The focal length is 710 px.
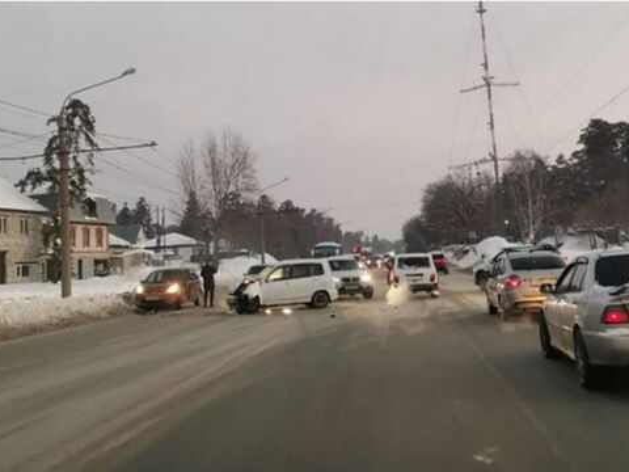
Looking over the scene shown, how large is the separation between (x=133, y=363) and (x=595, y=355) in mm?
7869

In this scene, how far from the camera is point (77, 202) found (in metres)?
60.3

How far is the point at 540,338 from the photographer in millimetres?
12022

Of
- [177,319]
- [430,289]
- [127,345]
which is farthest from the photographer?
[430,289]

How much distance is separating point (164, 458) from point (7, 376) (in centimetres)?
672

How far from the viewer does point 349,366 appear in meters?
10.8

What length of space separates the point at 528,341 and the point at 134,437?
8303 mm

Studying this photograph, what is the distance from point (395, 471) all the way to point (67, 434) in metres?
3.47

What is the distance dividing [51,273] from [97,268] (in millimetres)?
12865

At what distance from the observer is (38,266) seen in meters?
60.9

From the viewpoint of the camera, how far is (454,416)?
7091 mm

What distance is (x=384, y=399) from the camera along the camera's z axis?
8.10 m

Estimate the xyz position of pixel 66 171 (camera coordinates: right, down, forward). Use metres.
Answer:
(-9.06, -2.37, 26.48)

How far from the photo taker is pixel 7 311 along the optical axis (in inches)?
847

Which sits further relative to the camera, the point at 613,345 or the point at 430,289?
the point at 430,289

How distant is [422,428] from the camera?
21.8 feet

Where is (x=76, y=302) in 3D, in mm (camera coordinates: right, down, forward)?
(-8416, 2347, 25651)

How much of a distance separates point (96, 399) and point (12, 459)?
276 centimetres

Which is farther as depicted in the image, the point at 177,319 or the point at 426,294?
the point at 426,294

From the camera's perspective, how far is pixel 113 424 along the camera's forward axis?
742cm

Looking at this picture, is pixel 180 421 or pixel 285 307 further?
pixel 285 307

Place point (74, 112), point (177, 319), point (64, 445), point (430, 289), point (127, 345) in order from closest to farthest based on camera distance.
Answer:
point (64, 445), point (127, 345), point (177, 319), point (430, 289), point (74, 112)

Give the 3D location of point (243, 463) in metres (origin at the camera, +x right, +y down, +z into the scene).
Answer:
(-0.57, 1.82, 5.72)
